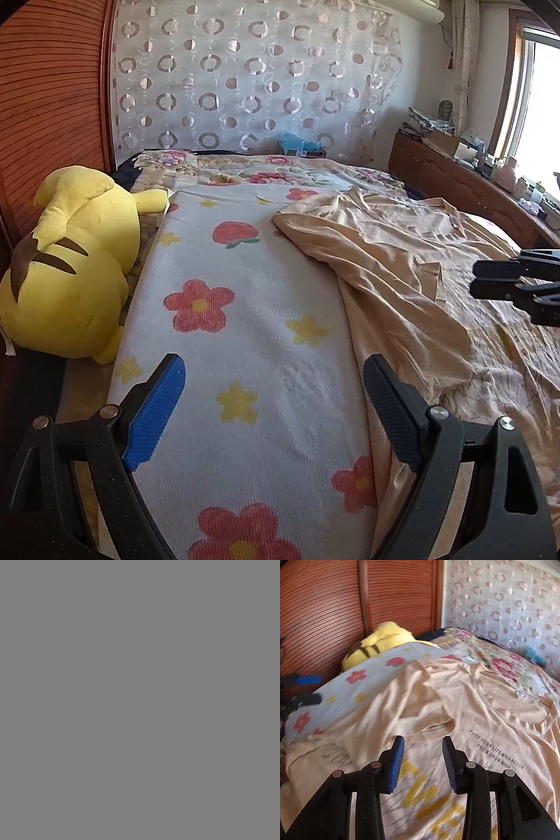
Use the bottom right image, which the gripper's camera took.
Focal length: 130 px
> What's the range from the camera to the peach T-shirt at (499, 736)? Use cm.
14.7 centimetres.
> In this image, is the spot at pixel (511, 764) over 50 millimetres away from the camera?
Yes.
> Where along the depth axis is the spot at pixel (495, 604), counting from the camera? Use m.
1.251 metres.
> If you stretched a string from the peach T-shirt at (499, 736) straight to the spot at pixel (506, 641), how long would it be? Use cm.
193.7 centimetres.
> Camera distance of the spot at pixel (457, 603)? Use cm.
161.7 centimetres.
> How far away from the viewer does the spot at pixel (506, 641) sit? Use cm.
145.7 centimetres.
